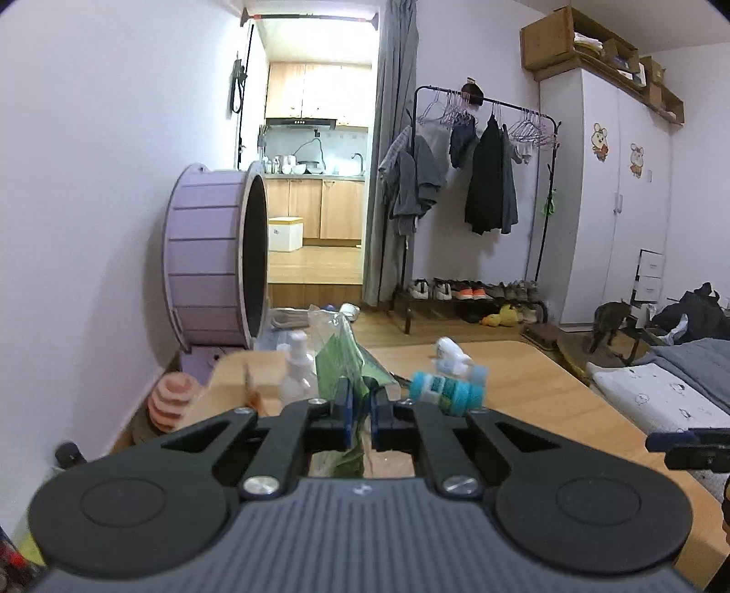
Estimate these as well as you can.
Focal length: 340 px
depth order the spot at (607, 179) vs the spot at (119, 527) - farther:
the spot at (607, 179)
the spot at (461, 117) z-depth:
1.72 m
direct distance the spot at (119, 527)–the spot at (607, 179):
2.52 m
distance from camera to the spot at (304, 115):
3.36 m
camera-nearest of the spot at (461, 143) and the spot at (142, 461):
the spot at (142, 461)
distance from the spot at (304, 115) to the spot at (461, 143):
2.34 m
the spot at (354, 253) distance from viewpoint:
3.29 m
